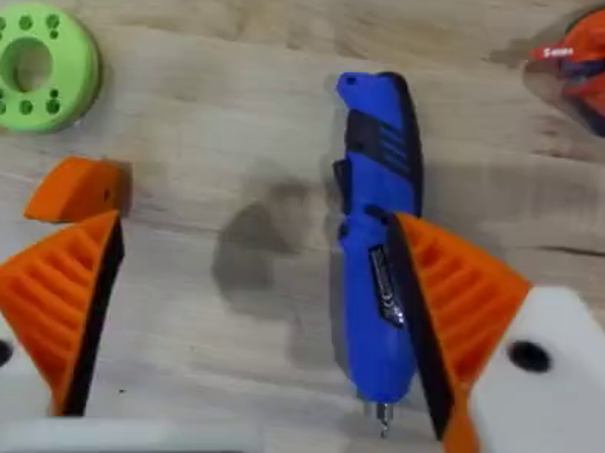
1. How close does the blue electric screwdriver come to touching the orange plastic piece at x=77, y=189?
140 millimetres
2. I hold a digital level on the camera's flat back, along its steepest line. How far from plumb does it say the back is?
88 deg
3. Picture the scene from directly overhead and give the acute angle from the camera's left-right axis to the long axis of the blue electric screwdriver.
89 deg
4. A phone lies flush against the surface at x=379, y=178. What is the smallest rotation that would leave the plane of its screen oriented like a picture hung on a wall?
81 deg
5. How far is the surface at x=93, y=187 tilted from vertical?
5 deg
